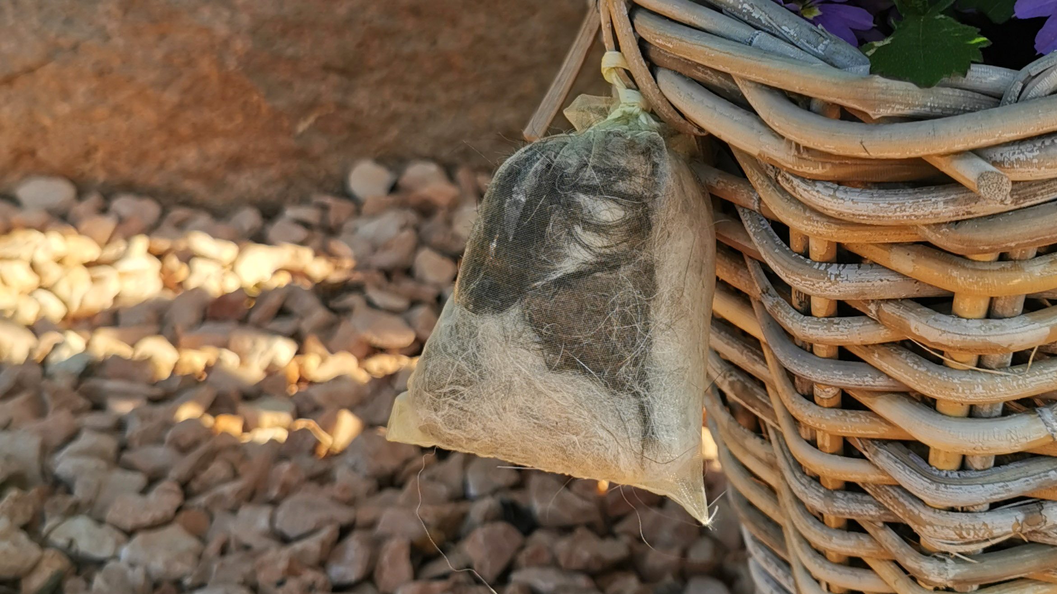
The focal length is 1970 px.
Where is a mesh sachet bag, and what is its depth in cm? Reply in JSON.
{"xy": [580, 313], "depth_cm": 47.2}
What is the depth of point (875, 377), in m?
0.474
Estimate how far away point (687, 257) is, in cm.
47.7
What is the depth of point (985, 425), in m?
0.461
